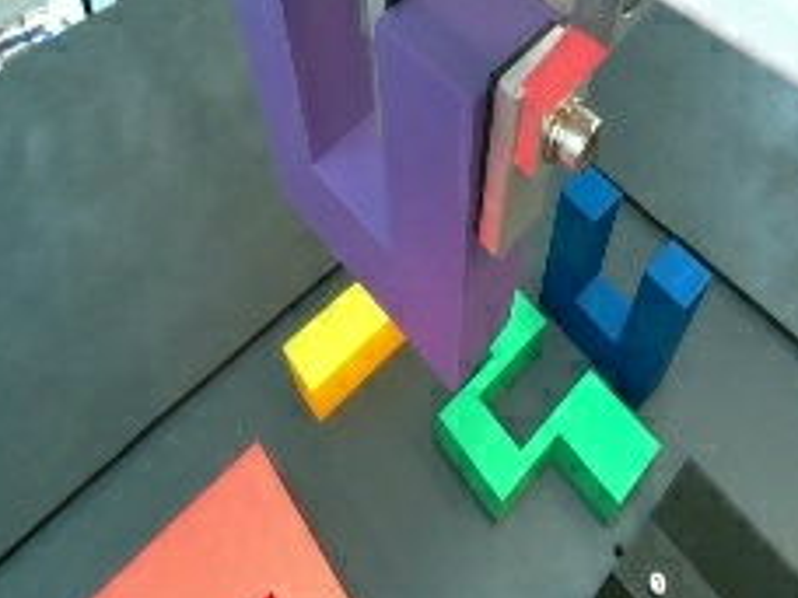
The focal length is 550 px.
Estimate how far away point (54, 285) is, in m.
0.368
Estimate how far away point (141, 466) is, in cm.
39.4
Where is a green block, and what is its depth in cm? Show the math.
Position in the image: (589, 435)
Endpoints: (478, 488), (597, 375)
Span in pixels = sqrt((597 - 478)^2 + (488 - 375)^2) = 164 px
Physical span ≈ 10.4 cm
Depth = focal length * physical span / span in pixels = 550 * 10.4 / 164 = 34.9 cm
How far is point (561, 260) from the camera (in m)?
0.404
